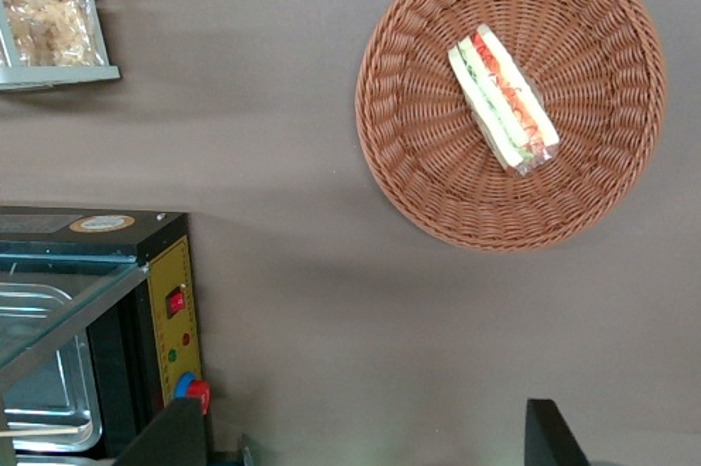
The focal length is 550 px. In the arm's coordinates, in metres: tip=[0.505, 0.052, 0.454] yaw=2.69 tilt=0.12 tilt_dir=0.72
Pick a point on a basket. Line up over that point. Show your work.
Basket: pixel (420, 189)
Spot straight below the gripper: (414, 168)
Gap right in the image ≈ 0.006 m
Gap up in the image ≈ -0.021 m
Image right, in the arm's axes = (cos(yaw), sin(yaw)) = (cos(2.69), sin(2.69)) = (-0.900, 0.436)
Image up, in the arm's axes = (-sin(yaw), cos(yaw)) = (-0.436, -0.900)
Move = gap right × image right + gap up × image up = 0.006 × (-0.900, 0.436) + (-0.021) × (-0.436, -0.900) = (0.004, 0.022) m
Target = tip + move = (0.505, 0.052) + (0.004, 0.022) = (0.509, 0.074) m
Length of the move = √(0.004² + 0.022²) = 0.022 m
Lined up before the move (within 0.02 m)? 0.022 ≥ 0.02, so no
